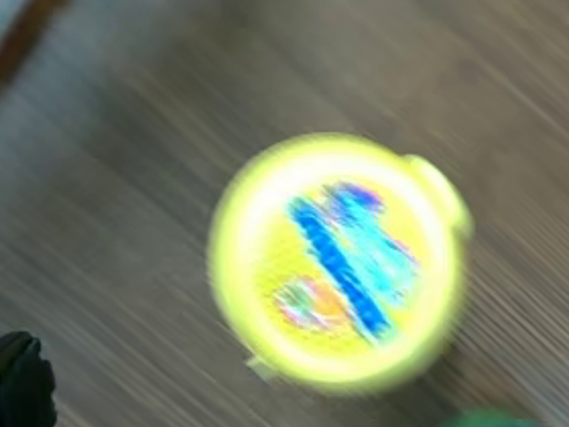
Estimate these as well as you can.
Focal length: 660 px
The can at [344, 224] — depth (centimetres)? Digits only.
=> 14.3
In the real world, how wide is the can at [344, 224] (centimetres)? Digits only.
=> 5.7
